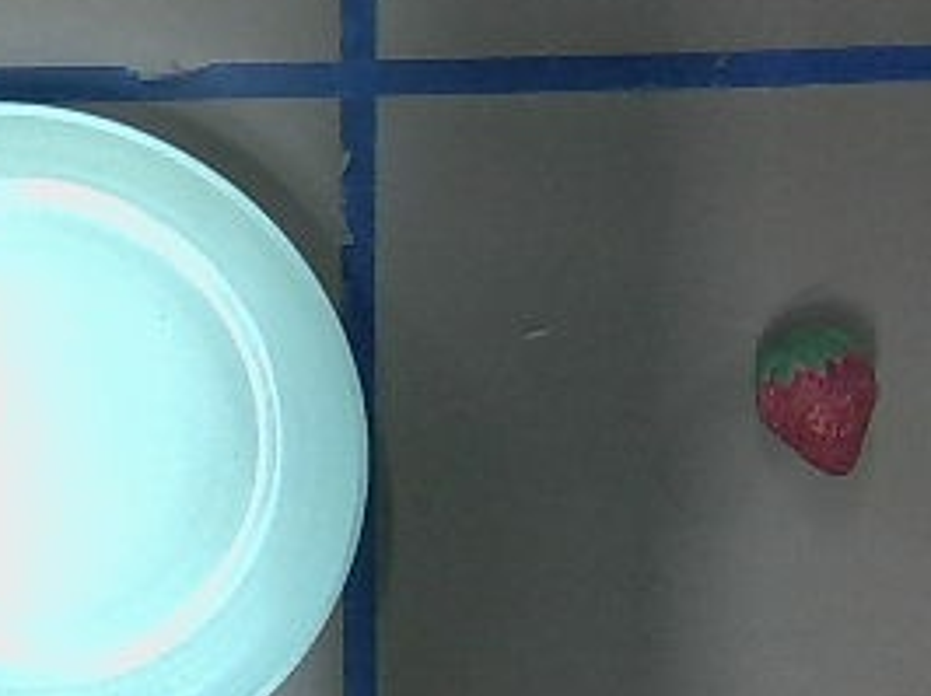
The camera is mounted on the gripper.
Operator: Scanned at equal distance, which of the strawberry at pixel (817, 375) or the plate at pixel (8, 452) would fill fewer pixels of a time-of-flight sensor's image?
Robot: the strawberry
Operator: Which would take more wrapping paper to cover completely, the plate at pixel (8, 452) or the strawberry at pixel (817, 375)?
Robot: the plate
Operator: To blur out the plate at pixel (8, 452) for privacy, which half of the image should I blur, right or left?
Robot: left
